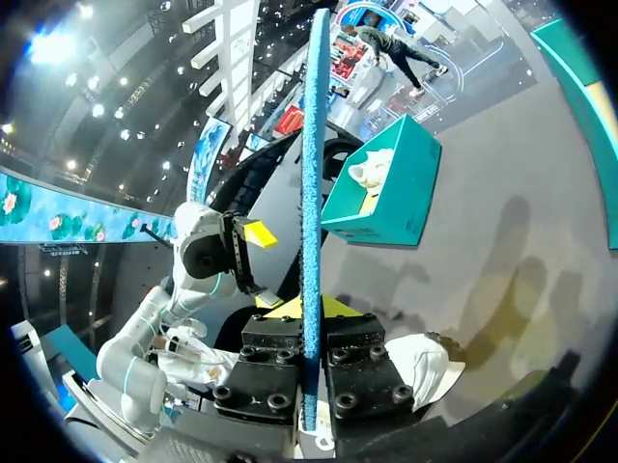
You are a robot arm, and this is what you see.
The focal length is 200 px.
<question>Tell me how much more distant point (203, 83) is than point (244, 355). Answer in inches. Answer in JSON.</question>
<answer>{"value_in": 181}</answer>
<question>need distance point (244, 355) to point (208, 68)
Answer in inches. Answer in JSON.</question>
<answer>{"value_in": 285}</answer>
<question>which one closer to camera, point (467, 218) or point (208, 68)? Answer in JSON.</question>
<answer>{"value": "point (467, 218)"}</answer>
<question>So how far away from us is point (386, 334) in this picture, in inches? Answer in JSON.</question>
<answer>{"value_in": 14}</answer>
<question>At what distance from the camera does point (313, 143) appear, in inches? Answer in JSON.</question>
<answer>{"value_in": 3}</answer>
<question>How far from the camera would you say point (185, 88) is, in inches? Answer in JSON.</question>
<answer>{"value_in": 165}</answer>
